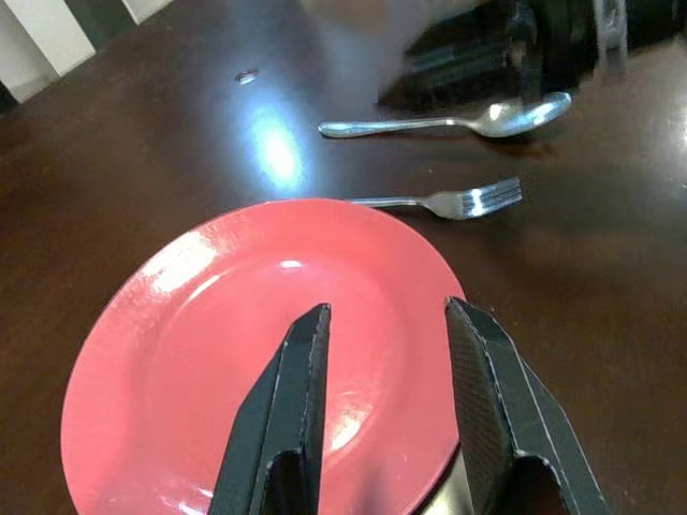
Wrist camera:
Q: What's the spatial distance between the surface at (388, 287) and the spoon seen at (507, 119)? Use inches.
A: ~6.5 inches
